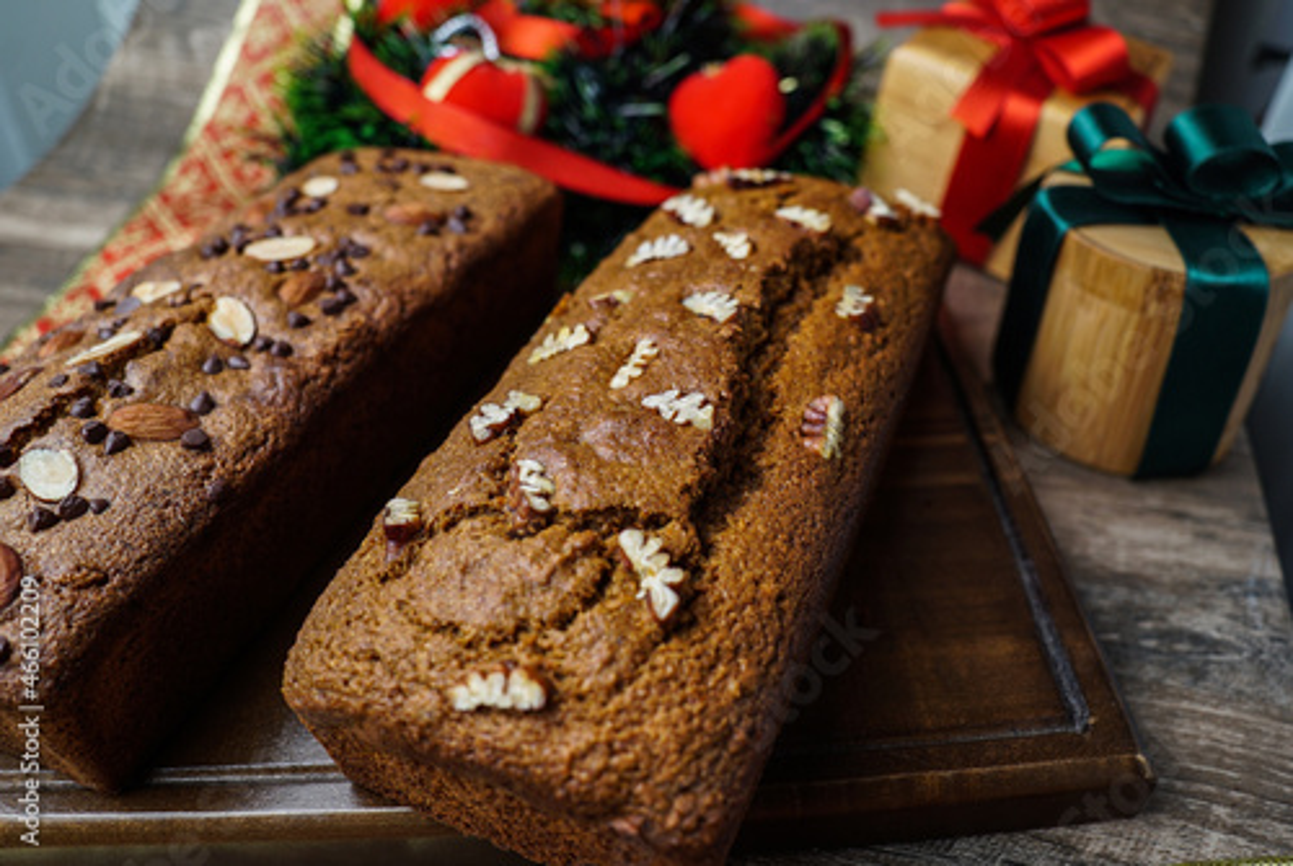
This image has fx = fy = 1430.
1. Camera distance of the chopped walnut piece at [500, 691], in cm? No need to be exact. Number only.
31
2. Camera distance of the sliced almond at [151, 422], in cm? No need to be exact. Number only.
36
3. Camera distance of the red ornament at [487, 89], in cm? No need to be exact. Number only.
48
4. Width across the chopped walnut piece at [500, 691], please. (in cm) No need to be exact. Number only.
1
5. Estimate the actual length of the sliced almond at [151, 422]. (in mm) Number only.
22
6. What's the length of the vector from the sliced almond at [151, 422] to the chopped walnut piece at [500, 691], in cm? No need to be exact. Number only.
12
